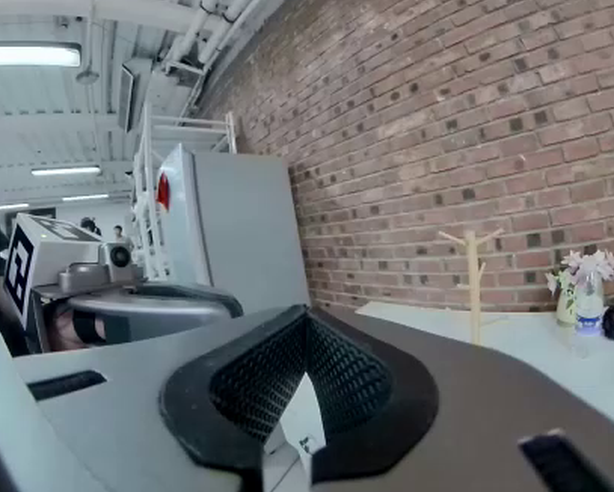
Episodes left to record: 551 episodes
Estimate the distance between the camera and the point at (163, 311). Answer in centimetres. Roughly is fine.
11 cm

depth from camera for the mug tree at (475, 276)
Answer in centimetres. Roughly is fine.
44 cm

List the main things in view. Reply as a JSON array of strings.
["brick wall", "wooden mug tree", "flowers", "bottle", "white surface", "grey fridge-like cabinet", "white metal rack", "ceiling lights", "pipes", "gripper"]

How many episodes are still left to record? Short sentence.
There are 551 episodes left to record.

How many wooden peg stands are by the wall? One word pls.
One

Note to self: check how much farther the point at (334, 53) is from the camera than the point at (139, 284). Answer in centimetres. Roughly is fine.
67 cm

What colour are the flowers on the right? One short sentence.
The flowers are pale pink.

